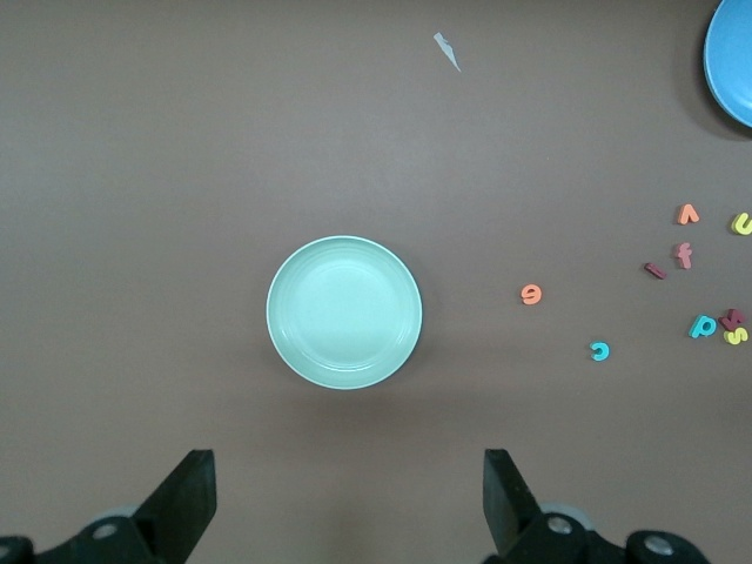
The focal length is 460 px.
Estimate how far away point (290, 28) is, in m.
0.563
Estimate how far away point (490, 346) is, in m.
0.600
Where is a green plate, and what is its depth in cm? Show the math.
Position in the image: (343, 302)
Edge pixels: (267, 313), (421, 313)
Apparent size = 421 - 267 = 154 px
True size ≈ 19.5 cm
Distance from the camera = focal length · true size / apparent size = 460 · 19.5 / 154 = 58.2 cm
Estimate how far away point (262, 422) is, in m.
0.619
